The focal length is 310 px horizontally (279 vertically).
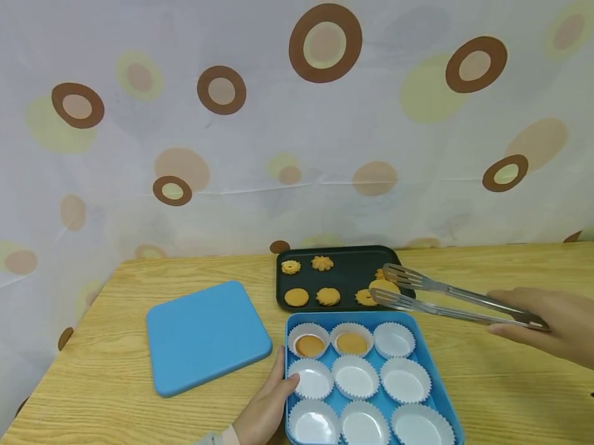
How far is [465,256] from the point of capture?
63.7cm

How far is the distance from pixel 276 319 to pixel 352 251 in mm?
228

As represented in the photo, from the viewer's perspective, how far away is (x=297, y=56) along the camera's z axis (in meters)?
0.433

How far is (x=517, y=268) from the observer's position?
0.617m

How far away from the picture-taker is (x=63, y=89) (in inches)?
16.92

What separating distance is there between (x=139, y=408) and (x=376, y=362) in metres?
0.338

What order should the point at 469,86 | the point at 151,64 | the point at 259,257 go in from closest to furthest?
1. the point at 151,64
2. the point at 469,86
3. the point at 259,257

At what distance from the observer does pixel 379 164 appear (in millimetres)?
548

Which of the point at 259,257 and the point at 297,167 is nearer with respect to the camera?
the point at 297,167

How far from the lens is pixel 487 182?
0.561 m

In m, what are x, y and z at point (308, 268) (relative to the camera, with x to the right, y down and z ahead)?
(0.022, 0.103, 0.621)

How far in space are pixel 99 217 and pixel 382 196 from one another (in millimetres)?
561

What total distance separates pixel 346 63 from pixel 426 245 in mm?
419

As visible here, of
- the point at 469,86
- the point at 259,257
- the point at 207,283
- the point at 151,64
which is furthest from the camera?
the point at 259,257

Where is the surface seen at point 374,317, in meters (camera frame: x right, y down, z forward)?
(0.118, 0.163, 0.490)

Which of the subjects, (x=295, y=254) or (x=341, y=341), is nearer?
(x=341, y=341)

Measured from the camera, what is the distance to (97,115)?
0.461 metres

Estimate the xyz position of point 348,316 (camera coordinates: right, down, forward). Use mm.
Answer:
(78, 162, 486)

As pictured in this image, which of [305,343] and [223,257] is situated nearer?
[305,343]

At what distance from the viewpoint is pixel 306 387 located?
40.5 cm

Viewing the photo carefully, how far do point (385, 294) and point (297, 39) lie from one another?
39.9cm

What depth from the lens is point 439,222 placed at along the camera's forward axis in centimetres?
62.1

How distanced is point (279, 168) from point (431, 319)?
1.226ft
